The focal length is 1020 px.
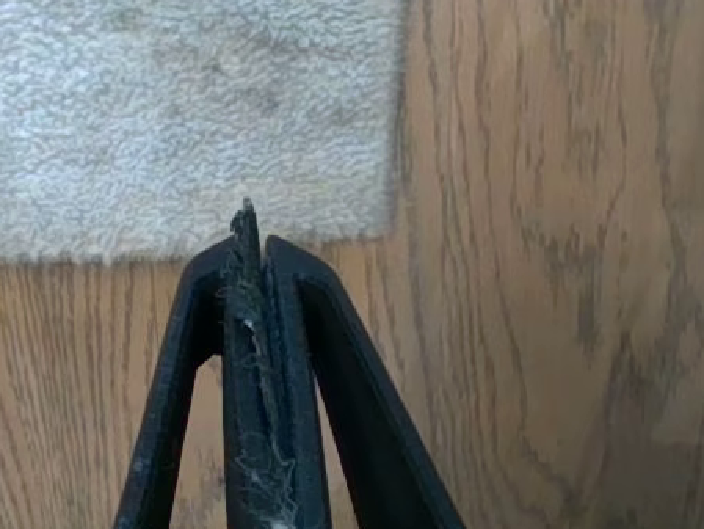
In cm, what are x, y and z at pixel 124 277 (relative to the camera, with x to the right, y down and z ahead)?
(-10.2, 0.6, 44.5)

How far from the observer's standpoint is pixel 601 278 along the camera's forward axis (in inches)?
18.76

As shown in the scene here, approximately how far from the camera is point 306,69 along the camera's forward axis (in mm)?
404

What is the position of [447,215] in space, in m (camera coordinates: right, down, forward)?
(0.039, -0.020, 0.456)

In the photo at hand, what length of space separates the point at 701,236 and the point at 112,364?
266 mm

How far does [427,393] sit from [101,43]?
220mm

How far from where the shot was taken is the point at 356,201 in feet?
1.413

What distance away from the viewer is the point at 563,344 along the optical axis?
1.594ft

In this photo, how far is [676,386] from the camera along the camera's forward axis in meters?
0.502

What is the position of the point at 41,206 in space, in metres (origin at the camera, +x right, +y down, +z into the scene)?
(-0.127, -0.024, 0.402)

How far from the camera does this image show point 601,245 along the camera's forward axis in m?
0.471

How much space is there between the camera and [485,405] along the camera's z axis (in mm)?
492

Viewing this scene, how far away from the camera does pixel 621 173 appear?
0.460 metres

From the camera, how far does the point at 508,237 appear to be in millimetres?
464

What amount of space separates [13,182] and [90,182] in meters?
0.032

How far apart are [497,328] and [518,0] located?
0.470ft

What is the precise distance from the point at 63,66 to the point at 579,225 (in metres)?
0.230
